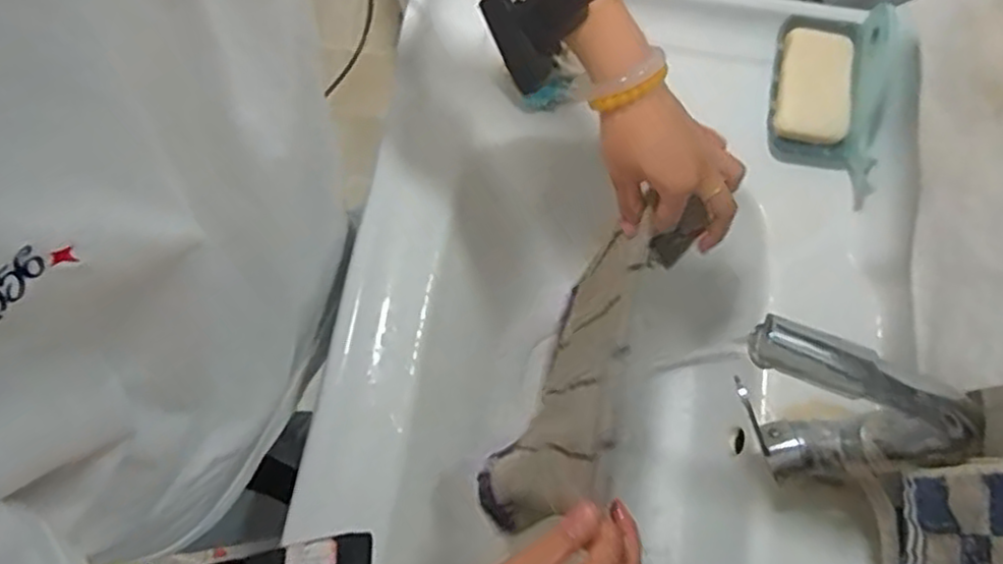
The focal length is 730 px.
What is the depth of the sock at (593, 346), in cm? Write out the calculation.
Endpoints: (692, 196), (522, 532)
Actual size ≈ 29.3 cm
Apparent size = √((692 − 522)² + (532 − 196)²) = 377 px
Depth = focal length × actual size / apparent size = 730 × 29.3 / 377 = 56.7 cm
